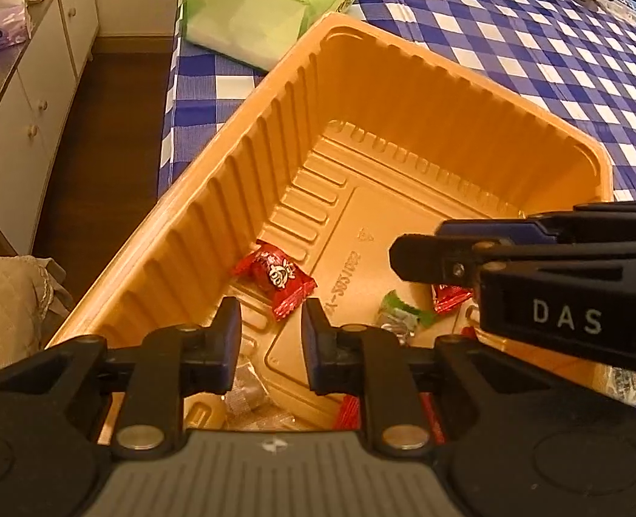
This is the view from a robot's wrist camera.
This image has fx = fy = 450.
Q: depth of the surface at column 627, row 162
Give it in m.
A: 0.362 m
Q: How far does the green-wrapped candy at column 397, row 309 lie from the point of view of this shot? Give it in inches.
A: 8.9 in
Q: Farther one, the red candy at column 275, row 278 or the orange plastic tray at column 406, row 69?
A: the orange plastic tray
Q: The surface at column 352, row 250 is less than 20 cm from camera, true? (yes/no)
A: no
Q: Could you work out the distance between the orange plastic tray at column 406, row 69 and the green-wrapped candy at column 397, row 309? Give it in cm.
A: 14.7 cm
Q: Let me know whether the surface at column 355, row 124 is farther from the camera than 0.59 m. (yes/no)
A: no
